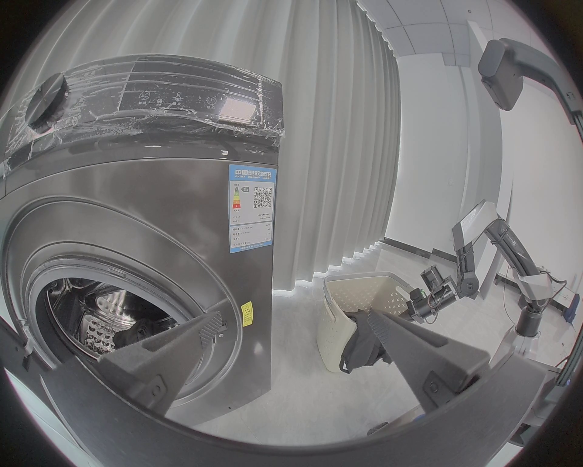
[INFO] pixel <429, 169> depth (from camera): 151 cm
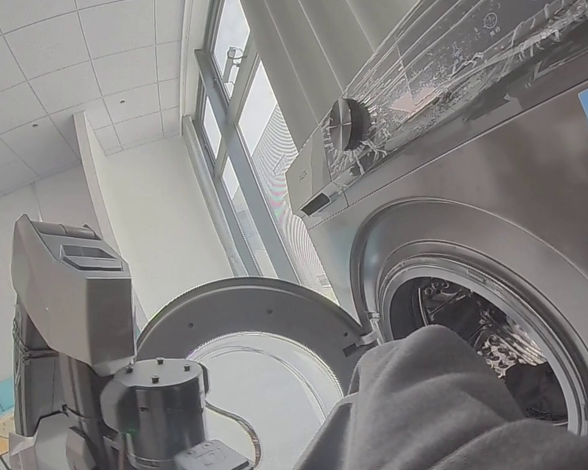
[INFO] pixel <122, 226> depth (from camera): 370 cm
